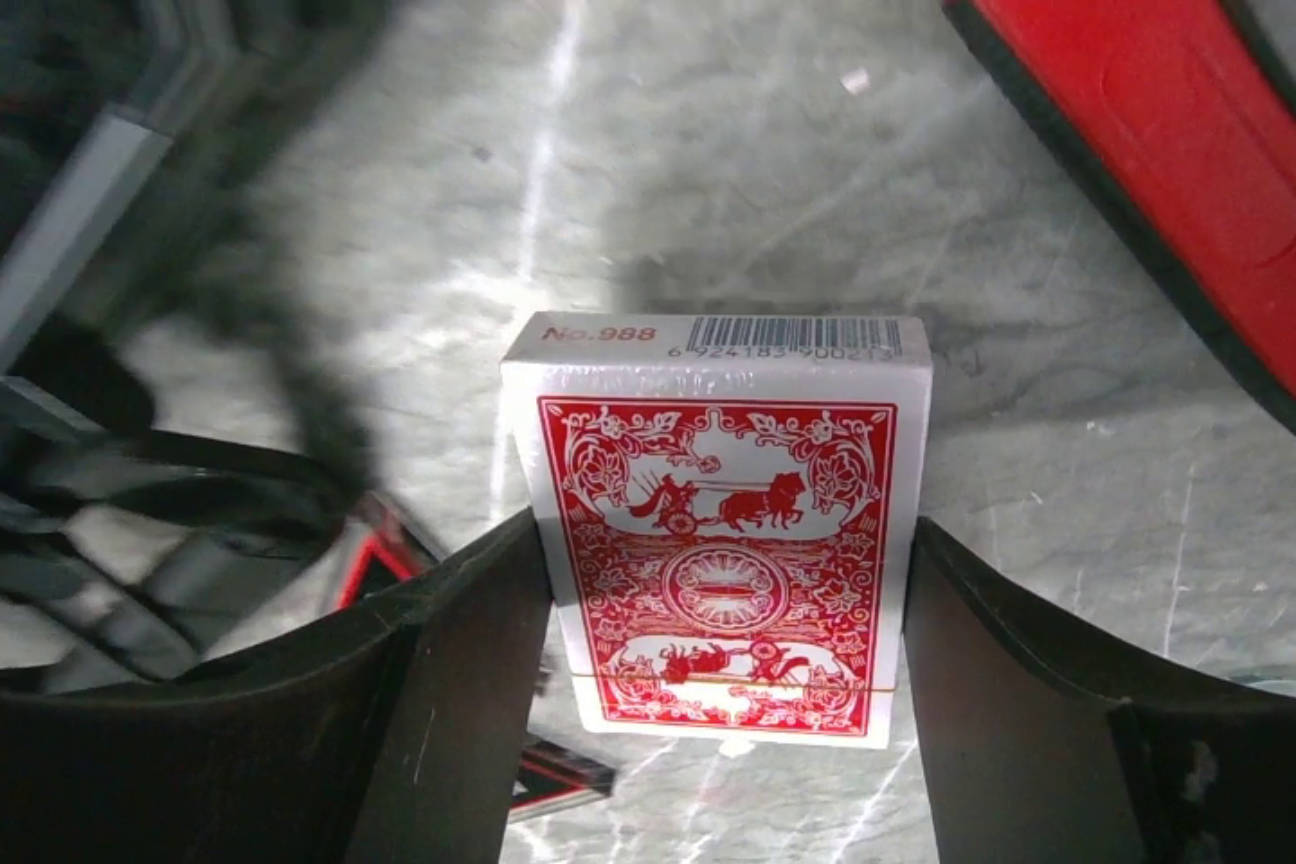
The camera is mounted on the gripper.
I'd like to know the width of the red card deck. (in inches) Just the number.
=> 2.5
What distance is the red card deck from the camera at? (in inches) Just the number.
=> 5.2
